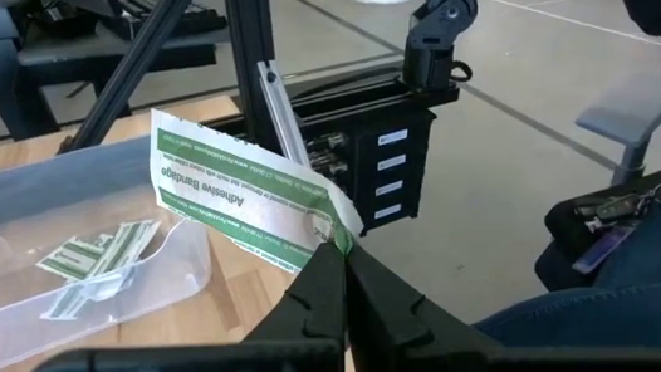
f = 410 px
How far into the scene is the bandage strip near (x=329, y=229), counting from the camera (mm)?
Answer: Looks like 105 mm.
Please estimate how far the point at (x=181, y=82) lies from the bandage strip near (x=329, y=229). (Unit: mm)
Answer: 2565 mm or so.
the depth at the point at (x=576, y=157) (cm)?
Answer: Approximately 188.2 cm.
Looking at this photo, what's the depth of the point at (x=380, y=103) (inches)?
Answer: It's 21.2 in away.
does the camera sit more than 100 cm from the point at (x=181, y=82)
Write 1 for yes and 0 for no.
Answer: 1
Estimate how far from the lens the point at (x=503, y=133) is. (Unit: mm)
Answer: Approximately 2057 mm.
